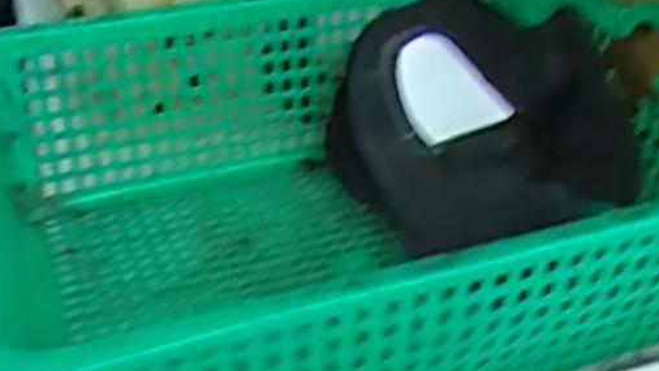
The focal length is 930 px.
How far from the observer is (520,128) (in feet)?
2.30

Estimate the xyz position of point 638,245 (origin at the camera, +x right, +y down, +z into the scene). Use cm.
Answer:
(15.9, 3.1, 47.9)

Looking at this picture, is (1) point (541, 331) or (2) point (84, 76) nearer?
(1) point (541, 331)

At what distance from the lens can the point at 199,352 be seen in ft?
1.31

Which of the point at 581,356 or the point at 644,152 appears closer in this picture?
the point at 581,356

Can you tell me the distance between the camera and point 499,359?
496 mm

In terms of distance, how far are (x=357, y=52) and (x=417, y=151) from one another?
0.10 meters

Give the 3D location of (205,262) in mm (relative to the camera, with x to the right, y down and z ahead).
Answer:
(-88, 54, 659)

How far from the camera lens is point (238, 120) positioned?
0.74 meters

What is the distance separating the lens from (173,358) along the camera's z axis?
39.6 centimetres

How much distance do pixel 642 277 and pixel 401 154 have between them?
0.766 feet

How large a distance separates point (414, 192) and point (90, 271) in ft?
0.78

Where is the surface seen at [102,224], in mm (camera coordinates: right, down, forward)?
(-168, 29, 692)

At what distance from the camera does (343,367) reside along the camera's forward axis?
0.45 meters

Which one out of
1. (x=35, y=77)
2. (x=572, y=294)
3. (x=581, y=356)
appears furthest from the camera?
(x=35, y=77)

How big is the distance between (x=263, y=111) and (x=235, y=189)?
2.79 inches

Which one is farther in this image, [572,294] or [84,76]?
[84,76]

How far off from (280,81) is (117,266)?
0.20 m

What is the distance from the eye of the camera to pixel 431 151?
0.67m

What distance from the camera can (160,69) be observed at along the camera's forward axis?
69.3 cm

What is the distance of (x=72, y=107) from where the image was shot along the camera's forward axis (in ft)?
2.25

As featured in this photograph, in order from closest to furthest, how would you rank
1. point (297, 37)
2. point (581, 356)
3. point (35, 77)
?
1. point (581, 356)
2. point (35, 77)
3. point (297, 37)

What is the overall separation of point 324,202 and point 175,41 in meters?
0.16
